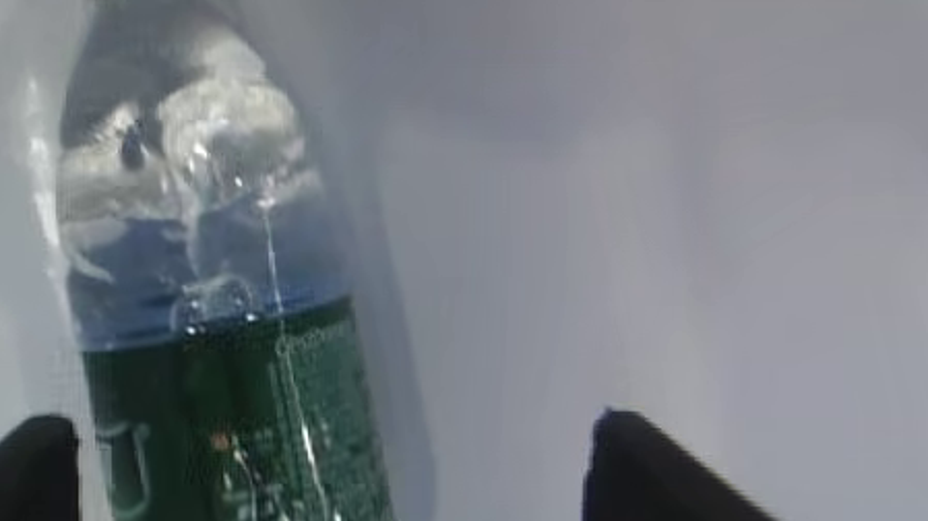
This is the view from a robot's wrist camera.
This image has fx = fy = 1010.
what's the forward distance to the bottle from the fingertips along the tool axis
Tell me briefly. Answer: Approximately 8.6 cm.
Should the jaws be shifted right to match up with the bottle? Answer yes or no. Answer: no
